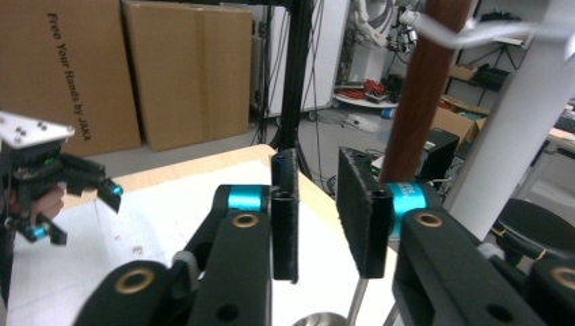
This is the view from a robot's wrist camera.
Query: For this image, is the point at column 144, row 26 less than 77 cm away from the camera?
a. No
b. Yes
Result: a
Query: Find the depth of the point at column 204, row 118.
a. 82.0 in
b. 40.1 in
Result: a
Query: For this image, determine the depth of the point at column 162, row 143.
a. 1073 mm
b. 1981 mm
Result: b
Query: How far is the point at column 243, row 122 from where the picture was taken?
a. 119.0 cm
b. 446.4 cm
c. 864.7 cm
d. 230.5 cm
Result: d
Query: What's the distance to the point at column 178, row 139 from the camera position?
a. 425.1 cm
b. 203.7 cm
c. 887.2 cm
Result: b
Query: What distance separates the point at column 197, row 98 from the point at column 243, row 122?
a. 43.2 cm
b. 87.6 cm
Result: a
